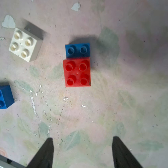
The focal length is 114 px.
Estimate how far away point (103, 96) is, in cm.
18.2
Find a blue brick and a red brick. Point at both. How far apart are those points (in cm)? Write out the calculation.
Blue brick: at (77, 50), depth ~ 14.8 cm
Red brick: at (77, 72), depth ~ 13.6 cm
Offset across the image ~ 2.7 cm
Depth offset = 14.8 - 13.6 = 1.2 cm
Straight-line distance = sqrt(offset across the image**2 + depth offset**2) = sqrt(2.7**2 + 1.2**2) = 3.0 cm
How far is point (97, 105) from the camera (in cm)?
18.7
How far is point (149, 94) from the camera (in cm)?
17.3
